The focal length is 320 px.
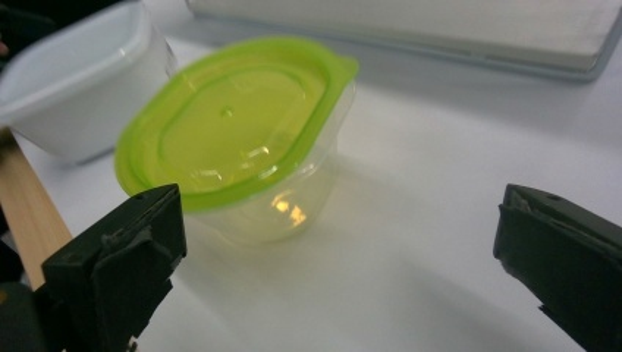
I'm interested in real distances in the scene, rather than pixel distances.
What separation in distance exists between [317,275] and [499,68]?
0.162 metres

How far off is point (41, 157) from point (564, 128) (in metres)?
0.389

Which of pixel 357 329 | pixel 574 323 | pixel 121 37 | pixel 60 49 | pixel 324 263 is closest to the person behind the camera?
pixel 574 323

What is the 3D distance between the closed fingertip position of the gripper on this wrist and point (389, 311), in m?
0.057

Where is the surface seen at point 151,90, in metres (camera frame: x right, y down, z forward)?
(-0.118, -0.065, 0.236)

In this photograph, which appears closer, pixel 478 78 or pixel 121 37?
pixel 478 78

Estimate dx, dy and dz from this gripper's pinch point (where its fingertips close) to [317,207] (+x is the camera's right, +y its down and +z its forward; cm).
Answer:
(-0.5, 0.8, 6.0)

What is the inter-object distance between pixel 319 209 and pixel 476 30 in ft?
0.483

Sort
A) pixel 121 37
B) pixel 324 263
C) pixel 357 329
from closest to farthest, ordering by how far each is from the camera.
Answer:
pixel 357 329 < pixel 324 263 < pixel 121 37

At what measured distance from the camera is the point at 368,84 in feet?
0.714

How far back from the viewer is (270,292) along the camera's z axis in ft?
0.499

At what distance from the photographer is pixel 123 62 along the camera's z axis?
21.3 cm

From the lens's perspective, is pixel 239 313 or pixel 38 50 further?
pixel 38 50

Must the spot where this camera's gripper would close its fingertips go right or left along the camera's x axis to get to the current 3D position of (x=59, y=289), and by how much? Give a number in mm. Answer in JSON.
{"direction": "left", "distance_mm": 52}

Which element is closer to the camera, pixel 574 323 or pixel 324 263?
pixel 574 323

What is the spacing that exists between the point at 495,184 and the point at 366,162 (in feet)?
0.213

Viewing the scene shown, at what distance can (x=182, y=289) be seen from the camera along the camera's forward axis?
0.546 feet

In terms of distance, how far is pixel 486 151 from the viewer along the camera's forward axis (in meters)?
0.162

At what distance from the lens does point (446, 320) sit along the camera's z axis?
0.406 ft

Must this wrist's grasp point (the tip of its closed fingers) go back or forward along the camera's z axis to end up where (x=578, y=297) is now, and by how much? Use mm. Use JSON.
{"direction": "back", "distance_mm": 49}

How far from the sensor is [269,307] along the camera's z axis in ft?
0.486

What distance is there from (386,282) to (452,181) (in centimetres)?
6.1

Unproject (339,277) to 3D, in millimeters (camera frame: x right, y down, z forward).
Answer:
(14, 47, 146)

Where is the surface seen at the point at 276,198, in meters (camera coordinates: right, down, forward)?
(-0.018, 0.012, 0.174)

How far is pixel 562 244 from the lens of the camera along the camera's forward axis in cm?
6.5

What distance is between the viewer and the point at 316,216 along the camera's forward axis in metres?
0.169

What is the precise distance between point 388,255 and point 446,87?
4.52 inches
